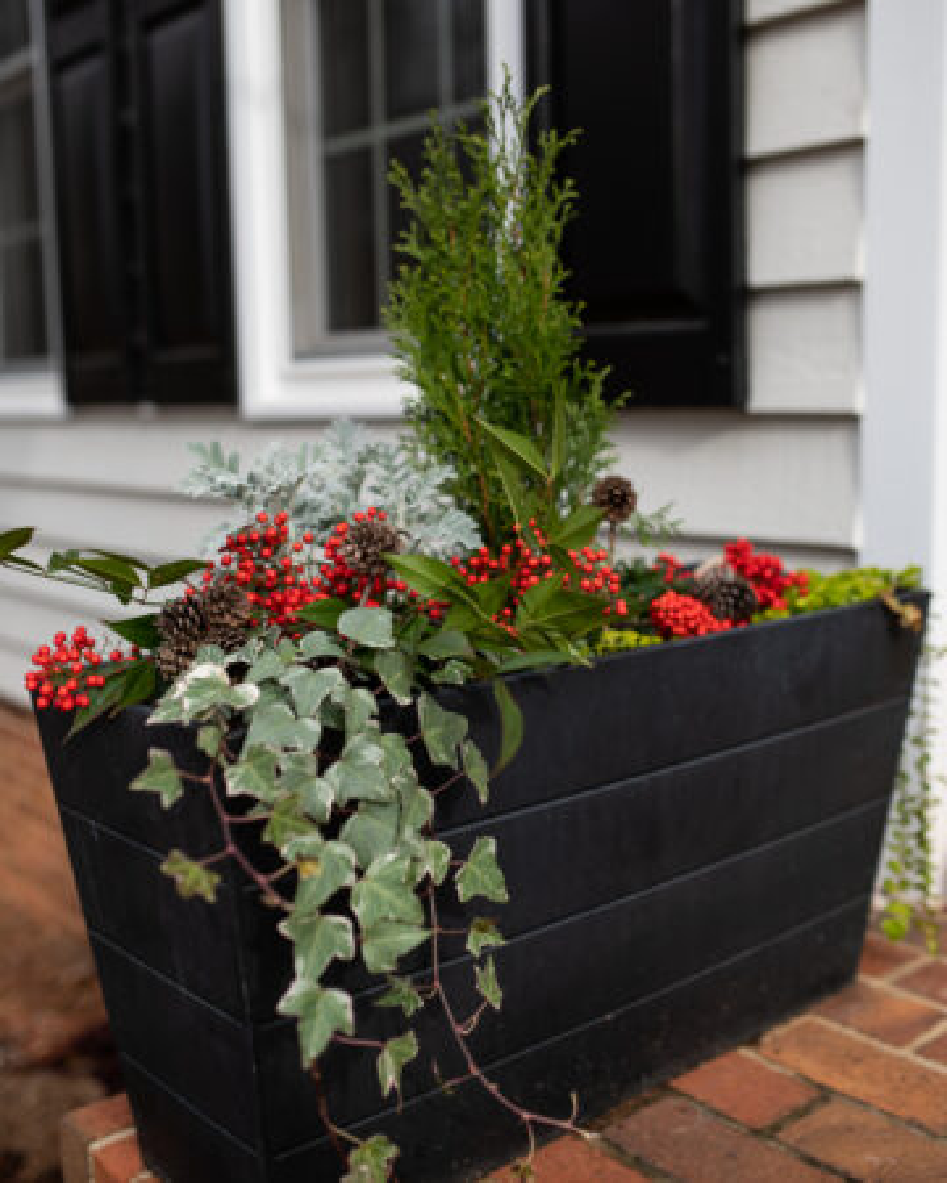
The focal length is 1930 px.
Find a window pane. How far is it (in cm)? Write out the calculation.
Location: (351, 243)
Edge pixels: (348, 153), (353, 327)
Span in pixels = sqrt((353 - 348)^2 + (327 - 153)^2) = 174 px
True span: about 30.0 cm
Depth = focal length * true span / span in pixels = 1930 * 30.0 / 174 = 332.8 cm
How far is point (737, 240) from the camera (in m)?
2.37
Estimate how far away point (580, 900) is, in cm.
180.2
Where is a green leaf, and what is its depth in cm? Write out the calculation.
Location: (506, 724)
Edge pixels: (501, 679), (506, 766)
Span in pixels = sqrt((506 - 501)^2 + (766 - 679)^2) = 87 px
True span: about 7.3 cm
Depth = focal length * true span / span in pixels = 1930 * 7.3 / 87 = 161.9 cm
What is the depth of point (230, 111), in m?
3.25
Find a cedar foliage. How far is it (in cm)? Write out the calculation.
Location: (493, 306)
Edge pixels: (487, 101), (509, 527)
Span in pixels = sqrt((509 - 487)^2 + (527 - 101)^2) = 427 px
True span: about 42.4 cm
Depth = focal length * true span / span in pixels = 1930 * 42.4 / 427 = 191.6 cm
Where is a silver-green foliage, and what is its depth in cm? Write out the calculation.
Location: (338, 487)
Edge pixels: (193, 469), (472, 519)
Span in pixels = sqrt((472 - 193)^2 + (519 - 469)^2) = 283 px
True span: about 27.6 cm
Depth = focal length * true span / span in pixels = 1930 * 27.6 / 283 = 188.2 cm
